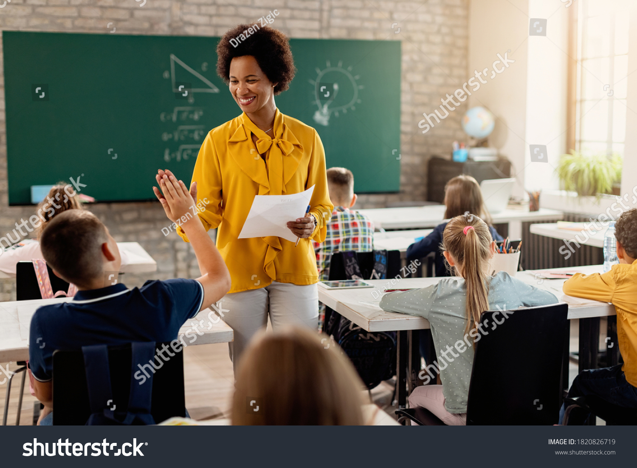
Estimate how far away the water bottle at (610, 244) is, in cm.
283.2
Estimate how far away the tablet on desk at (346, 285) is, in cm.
254.1
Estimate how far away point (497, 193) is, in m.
4.738
